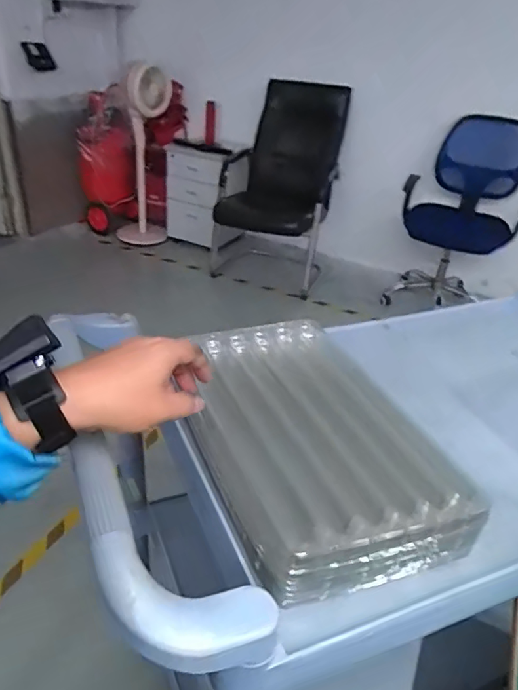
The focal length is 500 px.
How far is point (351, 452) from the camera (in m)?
0.55
